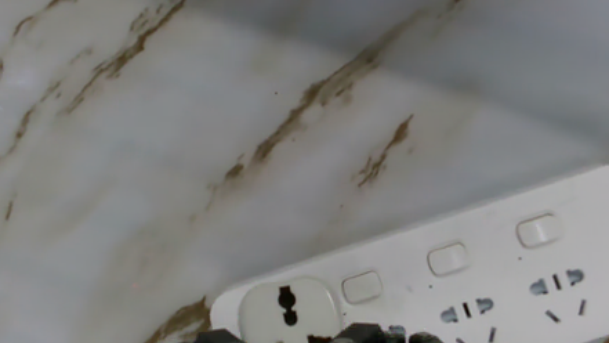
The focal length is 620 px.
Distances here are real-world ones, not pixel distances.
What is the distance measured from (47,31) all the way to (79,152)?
69 mm

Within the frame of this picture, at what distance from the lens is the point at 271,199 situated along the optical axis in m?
0.33

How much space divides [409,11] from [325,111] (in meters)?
0.07

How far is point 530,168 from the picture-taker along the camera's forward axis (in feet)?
1.04

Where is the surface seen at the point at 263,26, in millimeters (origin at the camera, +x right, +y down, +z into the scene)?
(-22, -76, 330)

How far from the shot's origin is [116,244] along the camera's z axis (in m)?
0.34

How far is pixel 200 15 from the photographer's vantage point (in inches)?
13.10

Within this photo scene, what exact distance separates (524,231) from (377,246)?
0.07 m

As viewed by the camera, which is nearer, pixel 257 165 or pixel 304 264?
pixel 304 264

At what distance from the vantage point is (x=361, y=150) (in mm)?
325

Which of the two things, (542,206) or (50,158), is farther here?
(50,158)

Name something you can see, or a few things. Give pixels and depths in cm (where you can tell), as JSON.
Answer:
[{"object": "power cord", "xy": [290, 309]}, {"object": "socket", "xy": [497, 280], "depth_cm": 29.1}]

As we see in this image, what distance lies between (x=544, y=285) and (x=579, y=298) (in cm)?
1.6

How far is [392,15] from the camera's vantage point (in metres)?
0.32

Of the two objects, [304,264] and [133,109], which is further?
[133,109]

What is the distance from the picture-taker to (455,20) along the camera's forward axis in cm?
32.1

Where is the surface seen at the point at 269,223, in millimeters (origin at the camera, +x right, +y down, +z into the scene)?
(-18, 27, 329)

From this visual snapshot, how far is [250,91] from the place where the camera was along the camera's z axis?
13.00 inches
